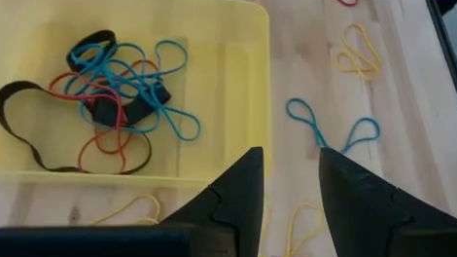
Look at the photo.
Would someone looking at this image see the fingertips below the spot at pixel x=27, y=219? No.
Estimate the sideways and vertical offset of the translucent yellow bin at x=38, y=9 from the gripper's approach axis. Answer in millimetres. The alignment correction needed for the translucent yellow bin at x=38, y=9 in the gripper's frame is 242 millimetres left and 40 millimetres up.
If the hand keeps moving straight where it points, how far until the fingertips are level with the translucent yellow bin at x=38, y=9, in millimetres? Close to 236 millimetres.
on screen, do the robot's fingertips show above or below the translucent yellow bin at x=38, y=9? The robot's fingertips appear below the translucent yellow bin at x=38, y=9 in the picture.
